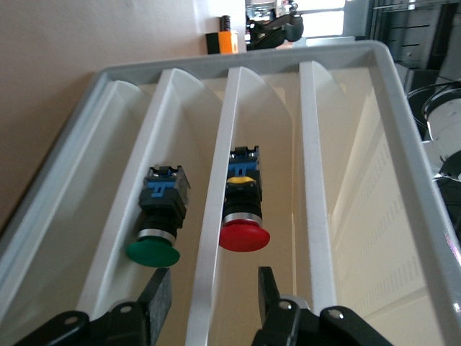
**Question:** Estimate the distance from the camera to the green-capped button at <155, 252>.
**Answer:** Close to 204 mm.

**Question:** Looking at this picture, how long is the green-capped button at <155, 252>?
**Answer:** Somewhere around 38 mm.

